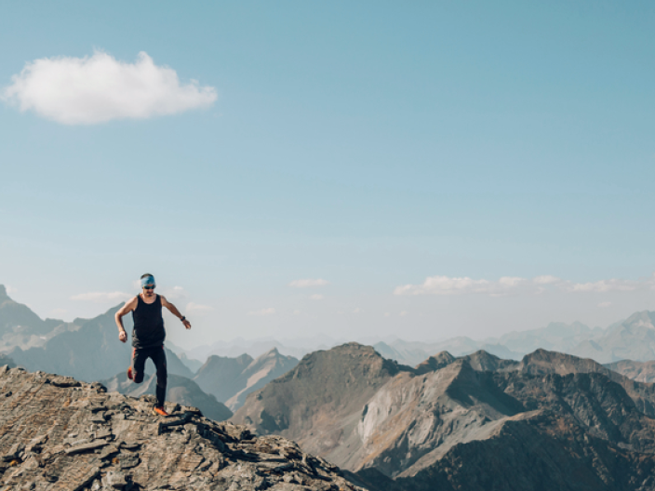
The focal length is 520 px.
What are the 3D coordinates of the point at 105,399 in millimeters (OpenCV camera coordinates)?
(-7909, 5521, 19106)

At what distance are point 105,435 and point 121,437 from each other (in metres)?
0.50

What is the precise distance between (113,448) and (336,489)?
668cm

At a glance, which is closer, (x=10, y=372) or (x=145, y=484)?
(x=145, y=484)

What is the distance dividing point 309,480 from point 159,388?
559 cm

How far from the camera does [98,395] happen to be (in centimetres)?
1953

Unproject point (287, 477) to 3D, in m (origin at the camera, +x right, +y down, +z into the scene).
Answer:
(-1.14, 6.68, 15.19)

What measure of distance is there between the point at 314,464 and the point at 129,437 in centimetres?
616

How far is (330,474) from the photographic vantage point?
59.1 ft

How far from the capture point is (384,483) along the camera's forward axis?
6996 centimetres

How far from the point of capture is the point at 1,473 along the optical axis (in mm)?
15557

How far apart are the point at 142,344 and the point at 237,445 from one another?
512cm

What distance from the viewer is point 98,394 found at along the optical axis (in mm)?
19802

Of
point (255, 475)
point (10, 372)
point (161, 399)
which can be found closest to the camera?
point (255, 475)

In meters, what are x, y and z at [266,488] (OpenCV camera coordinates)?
(-1.57, 6.38, 13.87)

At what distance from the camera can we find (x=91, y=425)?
17.1m

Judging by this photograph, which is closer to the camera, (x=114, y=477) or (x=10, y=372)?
(x=114, y=477)

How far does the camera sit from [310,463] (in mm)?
18096

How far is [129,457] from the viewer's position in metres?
15.5

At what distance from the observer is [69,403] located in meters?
18.6

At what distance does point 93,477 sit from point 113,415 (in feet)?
10.5

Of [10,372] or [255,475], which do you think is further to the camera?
[10,372]

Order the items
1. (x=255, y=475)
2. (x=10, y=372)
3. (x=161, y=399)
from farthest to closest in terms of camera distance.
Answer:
1. (x=10, y=372)
2. (x=161, y=399)
3. (x=255, y=475)
